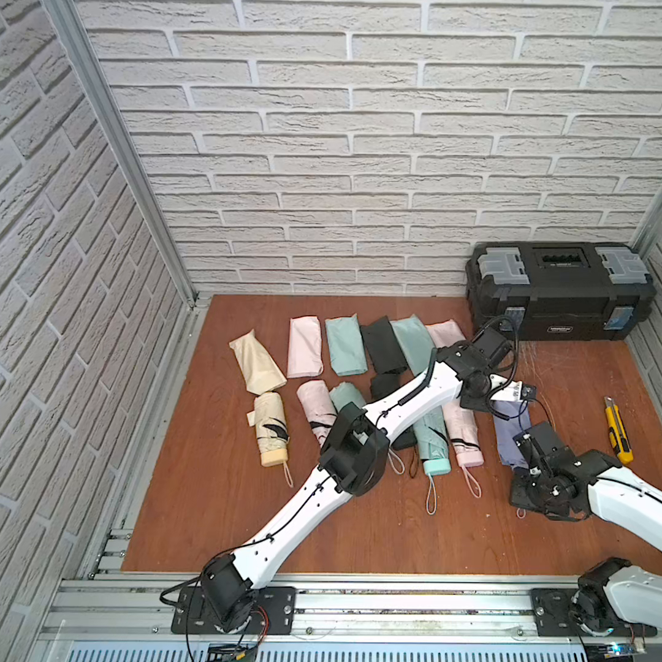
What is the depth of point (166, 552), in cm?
81.9
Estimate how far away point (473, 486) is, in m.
0.889
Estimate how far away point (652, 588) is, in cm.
58.4
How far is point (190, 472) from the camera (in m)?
0.920
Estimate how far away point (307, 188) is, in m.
1.026
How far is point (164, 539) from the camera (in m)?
0.839
